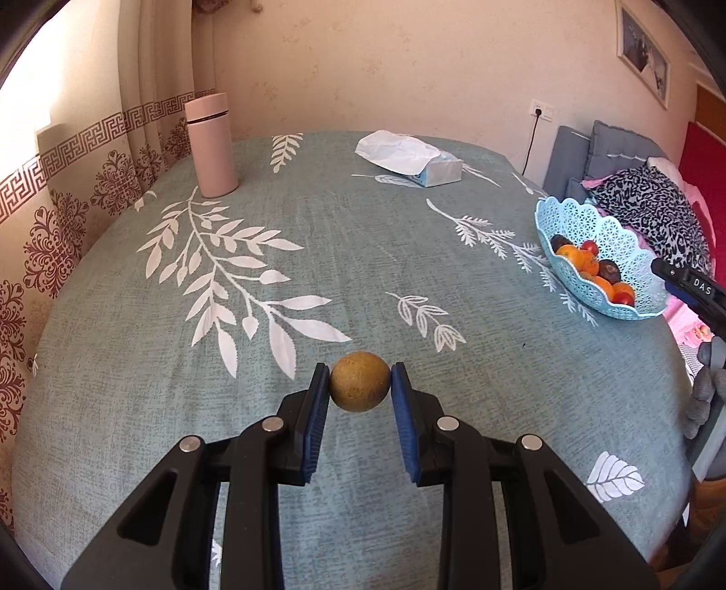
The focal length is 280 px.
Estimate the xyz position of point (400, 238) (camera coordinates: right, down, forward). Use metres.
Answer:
(0.045, -0.067, 0.300)

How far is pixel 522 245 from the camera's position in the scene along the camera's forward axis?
1.022 feet

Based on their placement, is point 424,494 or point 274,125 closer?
point 424,494

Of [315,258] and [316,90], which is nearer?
[315,258]

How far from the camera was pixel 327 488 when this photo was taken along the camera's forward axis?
0.421ft

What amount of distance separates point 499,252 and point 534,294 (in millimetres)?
71

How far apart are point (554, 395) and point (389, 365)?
13.3 centimetres

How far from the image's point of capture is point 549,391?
0.170 meters

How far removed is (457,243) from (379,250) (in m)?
0.095

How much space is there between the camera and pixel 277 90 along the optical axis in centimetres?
82.3

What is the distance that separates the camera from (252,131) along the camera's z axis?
0.922 m

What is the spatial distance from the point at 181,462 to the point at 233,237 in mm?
280

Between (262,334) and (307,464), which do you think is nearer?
(307,464)

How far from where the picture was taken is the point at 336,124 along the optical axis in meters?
0.973

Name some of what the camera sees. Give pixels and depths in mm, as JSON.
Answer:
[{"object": "basket", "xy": [590, 227], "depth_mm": 300}, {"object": "brown fruit", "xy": [360, 381], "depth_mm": 107}, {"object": "table", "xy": [318, 272], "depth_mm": 255}]

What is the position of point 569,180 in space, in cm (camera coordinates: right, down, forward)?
(116.6, -66.1, 112.4)

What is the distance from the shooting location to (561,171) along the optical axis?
1.143 metres

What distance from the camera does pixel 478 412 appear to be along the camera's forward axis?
0.163 meters
